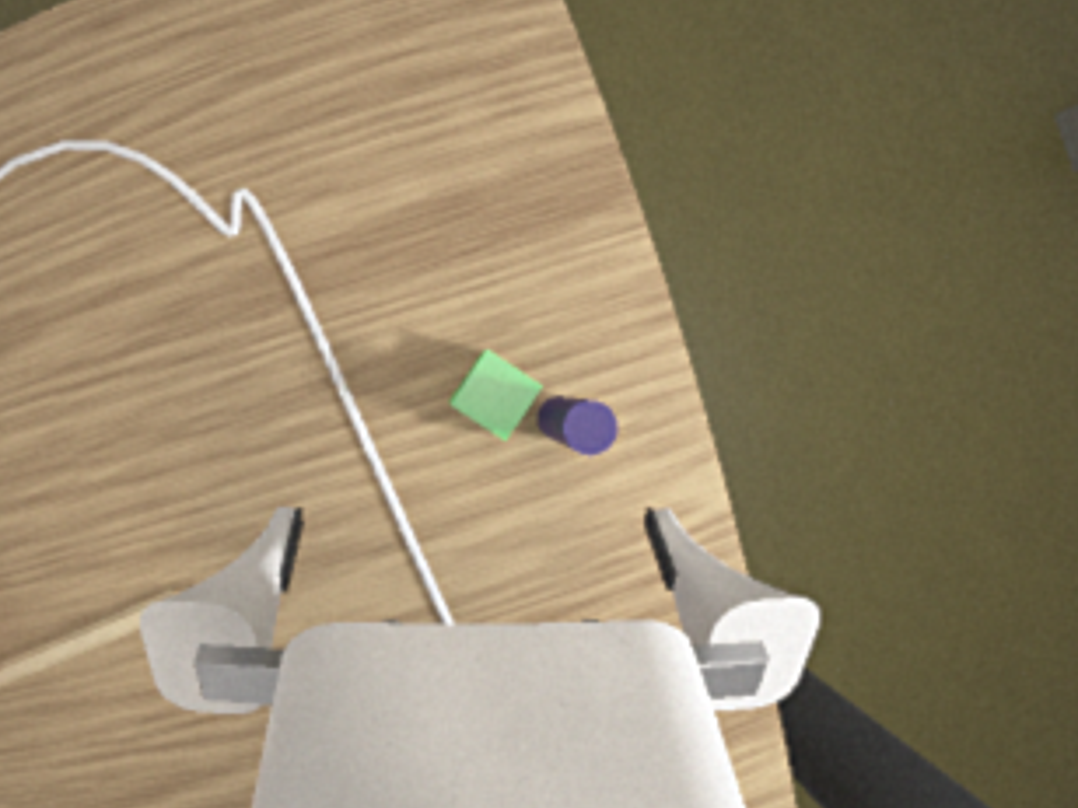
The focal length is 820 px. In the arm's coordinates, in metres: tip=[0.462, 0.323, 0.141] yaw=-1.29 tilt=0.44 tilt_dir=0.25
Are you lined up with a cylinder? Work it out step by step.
Cylinder: pixel (579, 424)
Going straight down, the gripper lands at: (454, 459)
Error right in the image ≈ 0.038 m
Error up in the image ≈ 0.017 m
Image right, in the arm's axes = (cos(yaw), sin(yaw)) = (cos(-1.29), sin(-1.29)) = (0.277, -0.961)
Image up, in the arm's axes = (-sin(yaw), cos(yaw)) = (0.961, 0.277)
Move = error right × image right + error up × image up = 0.038 × (0.277, -0.961) + 0.017 × (0.961, 0.277) = (0.027, -0.032) m
Target = tip + move = (0.462, 0.323) + (0.027, -0.032) = (0.489, 0.291) m
Length of the move = √(0.027² + (-0.032)²) = 0.042 m
Lined up (within 0.02 m)? 0.042 ≥ 0.02, so no
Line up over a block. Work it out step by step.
Block: pixel (495, 393)
Going straight down, the gripper lands at: (454, 459)
Error right in the image ≈ 0.014 m
Error up in the image ≈ 0.027 m
Image right, in the arm's axes = (cos(yaw), sin(yaw)) = (cos(-1.29), sin(-1.29)) = (0.277, -0.961)
Image up, in the arm's axes = (-sin(yaw), cos(yaw)) = (0.961, 0.277)
Move = error right × image right + error up × image up = 0.014 × (0.277, -0.961) + 0.027 × (0.961, 0.277) = (0.030, -0.006) m
Target = tip + move = (0.462, 0.323) + (0.030, -0.006) = (0.492, 0.317) m
Length of the move = √(0.030² + (-0.006)²) = 0.031 m
Lined up already (within 0.02 m)? 0.031 ≥ 0.02, so no
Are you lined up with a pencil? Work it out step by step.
Pencil: pixel (54, 652)
Going straight down, the gripper lands at: (454, 459)
Error right in the image ≈ -0.172 m
Error up in the image ≈ -0.087 m
Image right, in the arm's axes = (cos(yaw), sin(yaw)) = (cos(-1.29), sin(-1.29)) = (0.277, -0.961)
Image up, in the arm's axes = (-sin(yaw), cos(yaw)) = (0.961, 0.277)
Move = error right × image right + error up × image up = -0.172 × (0.277, -0.961) + (-0.087) × (0.961, 0.277) = (-0.131, 0.141) m
Target = tip + move = (0.462, 0.323) + (-0.131, 0.141) = (0.331, 0.464) m
Length of the move = √((-0.131)² + 0.141²) = 0.192 m
Lined up (within 0.02 m)? 0.192 ≥ 0.02, so no
